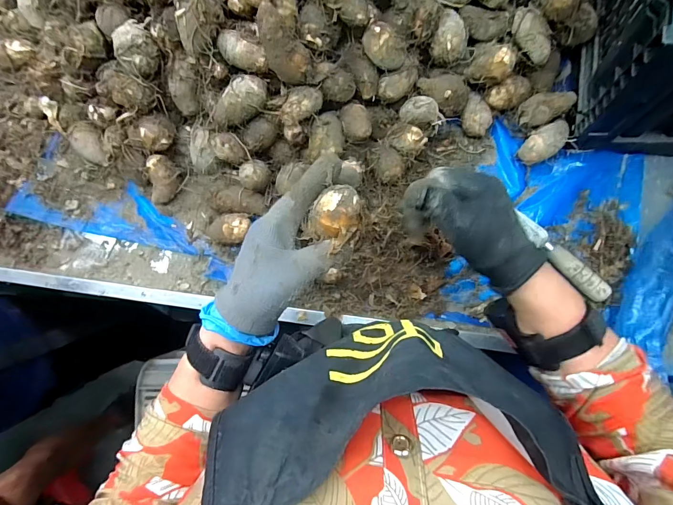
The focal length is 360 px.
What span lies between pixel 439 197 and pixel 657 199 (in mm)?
393

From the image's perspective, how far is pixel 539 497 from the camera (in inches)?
7.32

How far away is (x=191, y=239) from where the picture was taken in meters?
0.528

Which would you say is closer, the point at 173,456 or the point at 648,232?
the point at 173,456

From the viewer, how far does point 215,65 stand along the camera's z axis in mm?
418

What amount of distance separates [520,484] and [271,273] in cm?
20.3

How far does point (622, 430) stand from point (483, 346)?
20.0 centimetres

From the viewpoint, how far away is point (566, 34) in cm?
44.0

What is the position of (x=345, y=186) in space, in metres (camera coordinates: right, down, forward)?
(0.007, -0.051, 0.283)

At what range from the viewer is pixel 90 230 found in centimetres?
54.5

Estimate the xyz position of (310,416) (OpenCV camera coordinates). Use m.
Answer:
(-0.017, 0.104, 0.229)

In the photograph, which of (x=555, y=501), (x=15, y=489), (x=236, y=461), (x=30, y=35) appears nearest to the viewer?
(x=555, y=501)

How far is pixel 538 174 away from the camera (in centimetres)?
48.8

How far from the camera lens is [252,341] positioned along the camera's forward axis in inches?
12.01

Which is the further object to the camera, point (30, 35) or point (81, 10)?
point (30, 35)

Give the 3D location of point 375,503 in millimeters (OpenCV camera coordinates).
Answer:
(20, 130, 186)

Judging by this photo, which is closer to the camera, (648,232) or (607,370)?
(607,370)

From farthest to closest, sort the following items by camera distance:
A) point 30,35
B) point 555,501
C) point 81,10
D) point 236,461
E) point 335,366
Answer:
point 30,35
point 81,10
point 335,366
point 236,461
point 555,501

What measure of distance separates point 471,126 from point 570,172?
0.483ft

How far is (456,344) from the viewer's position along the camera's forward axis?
0.297m

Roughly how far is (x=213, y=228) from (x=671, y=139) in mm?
602

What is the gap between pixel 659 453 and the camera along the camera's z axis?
0.818ft

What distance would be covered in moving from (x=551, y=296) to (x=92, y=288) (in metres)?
0.570
